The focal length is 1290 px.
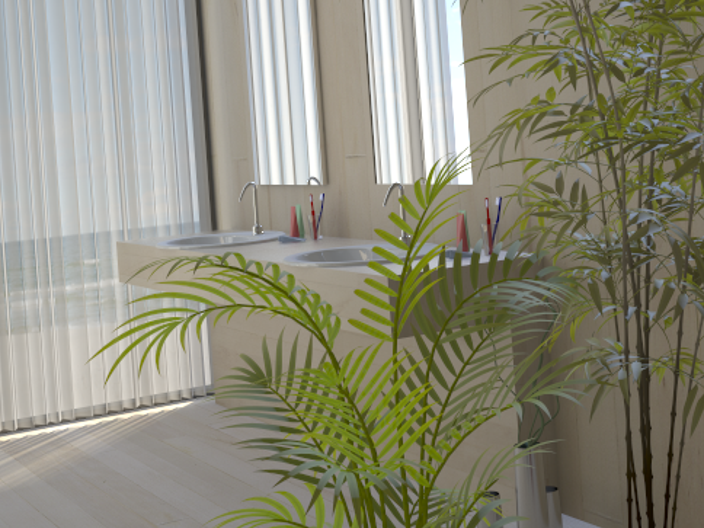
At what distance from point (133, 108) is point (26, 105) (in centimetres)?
46

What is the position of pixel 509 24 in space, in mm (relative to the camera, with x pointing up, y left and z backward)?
(724, -475, -3829)

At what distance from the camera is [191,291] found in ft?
16.3

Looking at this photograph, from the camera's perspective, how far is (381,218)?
15.4 feet

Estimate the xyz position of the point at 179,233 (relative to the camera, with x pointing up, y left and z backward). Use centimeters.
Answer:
(14, 77, -590)

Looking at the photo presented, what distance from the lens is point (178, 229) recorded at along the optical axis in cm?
590

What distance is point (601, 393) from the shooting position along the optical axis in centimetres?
247

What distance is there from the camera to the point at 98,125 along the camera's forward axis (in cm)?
572

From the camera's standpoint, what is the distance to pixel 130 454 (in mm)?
5159

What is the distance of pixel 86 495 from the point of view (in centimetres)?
463

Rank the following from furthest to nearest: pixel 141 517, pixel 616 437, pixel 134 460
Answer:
pixel 134 460 > pixel 141 517 > pixel 616 437

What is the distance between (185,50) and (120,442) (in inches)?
69.8

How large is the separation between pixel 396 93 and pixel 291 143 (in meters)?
0.85

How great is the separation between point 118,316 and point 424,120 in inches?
82.6

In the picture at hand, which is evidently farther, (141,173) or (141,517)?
(141,173)

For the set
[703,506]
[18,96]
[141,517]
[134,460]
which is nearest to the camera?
[703,506]

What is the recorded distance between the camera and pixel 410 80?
440 centimetres

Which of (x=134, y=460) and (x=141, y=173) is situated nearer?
(x=134, y=460)

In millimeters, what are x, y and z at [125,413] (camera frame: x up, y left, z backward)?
(-652, 993, -5933)

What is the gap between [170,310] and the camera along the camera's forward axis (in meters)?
2.34

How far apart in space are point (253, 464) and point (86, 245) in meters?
1.46

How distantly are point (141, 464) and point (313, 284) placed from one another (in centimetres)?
136
